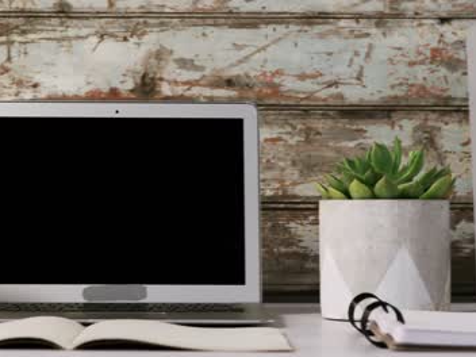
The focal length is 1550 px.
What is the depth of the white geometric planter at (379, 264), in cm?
160.1
